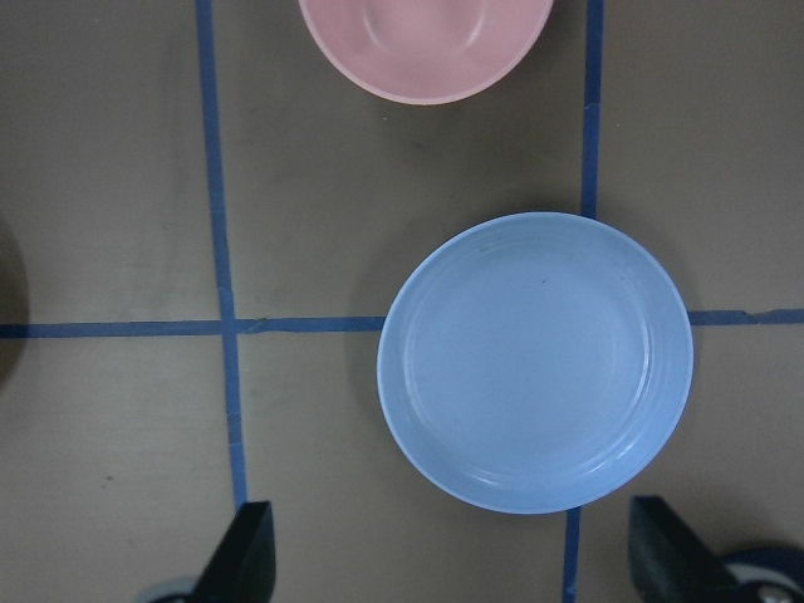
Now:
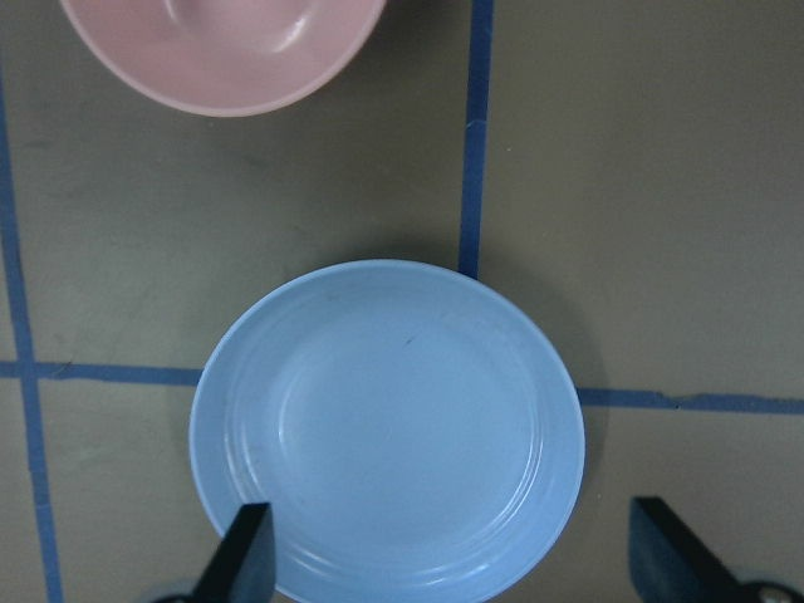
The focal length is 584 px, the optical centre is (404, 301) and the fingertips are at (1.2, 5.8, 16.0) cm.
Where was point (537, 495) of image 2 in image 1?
[651, 401]
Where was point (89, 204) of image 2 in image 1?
[285, 188]
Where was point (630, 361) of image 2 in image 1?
[718, 286]
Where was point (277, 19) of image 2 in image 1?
[447, 37]
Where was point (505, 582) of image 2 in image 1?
[625, 476]
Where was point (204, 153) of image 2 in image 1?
[378, 142]
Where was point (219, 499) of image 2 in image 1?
[399, 420]
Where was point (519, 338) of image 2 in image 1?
[634, 271]
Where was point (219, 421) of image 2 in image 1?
[396, 356]
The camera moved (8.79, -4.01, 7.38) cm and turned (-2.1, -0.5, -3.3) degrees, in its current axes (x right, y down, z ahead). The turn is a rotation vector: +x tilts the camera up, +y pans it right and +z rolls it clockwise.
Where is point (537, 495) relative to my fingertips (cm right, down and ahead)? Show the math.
Match in image 1: (651, 401)
Lens distortion: small
With the camera's turn undone = (651, 401) rotated by (2.1, 0.5, 3.3) degrees = (650, 394)
Disparity in x = 650 - 537 = 113 px
Pixels from centre = 650 - 404 = 246 px
Depth = (focal length * move right - pixels from centre * move ahead) / disparity = (584 * 8.79 - 246 * 7.38) / 113 = (5133.36 - 1815.48) / 113 = 3317.88 / 113 = 29.4 cm
Right of the camera = (x - centre x) * depth / focal length = (537 - 404) * 29.4 / 584 = 6.7 cm
Down from the camera = (y - centre y) * depth / focal length = (495 - 301) * 29.4 / 584 = 9.8 cm
Offset = (right, down, depth) - fingertips = (6.7, 9.8, 29.4) - (1.2, 5.8, 16.0) = (5.5, 4.0, 13.4) cm
Between the fingers? no
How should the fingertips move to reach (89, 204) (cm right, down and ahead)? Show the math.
Match in image 1: (285, 188)
Lens distortion: small
With the camera's turn undone = (285, 188) rotated by (2.1, 0.5, 3.3) degrees = (297, 159)
Disparity in x = 297 - 89 = 208 px
Pixels from centre = 297 - 404 = -107 px
Depth = (focal length * move right - pixels from centre * move ahead) / disparity = (584 * 8.79 - (-107) * 7.38) / 208 = (5133.36 - (-789.66)) / 208 = 5923.02 / 208 = 28.5 cm
Right of the camera = (x - centre x) * depth / focal length = (89 - 404) * 28.5 / 584 = -15.4 cm
Down from the camera = (y - centre y) * depth / focal length = (204 - 301) * 28.5 / 584 = -4.7 cm
Offset = (right, down, depth) - fingertips = (-15.4, -4.7, 28.5) - (1.2, 5.8, 16.0) = (-16.6, -10.5, 12.5) cm
Between the fingers? no
